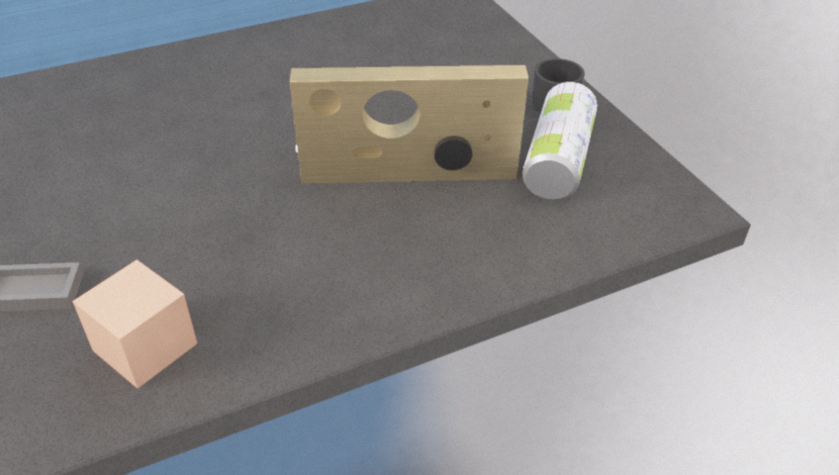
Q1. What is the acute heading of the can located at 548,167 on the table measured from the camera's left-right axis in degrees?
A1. 74

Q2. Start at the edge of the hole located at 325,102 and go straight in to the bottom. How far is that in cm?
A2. 0.6

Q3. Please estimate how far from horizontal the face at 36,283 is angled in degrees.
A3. 0

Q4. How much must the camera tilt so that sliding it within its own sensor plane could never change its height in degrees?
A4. 47

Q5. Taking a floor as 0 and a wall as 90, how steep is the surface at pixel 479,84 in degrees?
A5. 89

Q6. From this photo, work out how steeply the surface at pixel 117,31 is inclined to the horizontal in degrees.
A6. 90

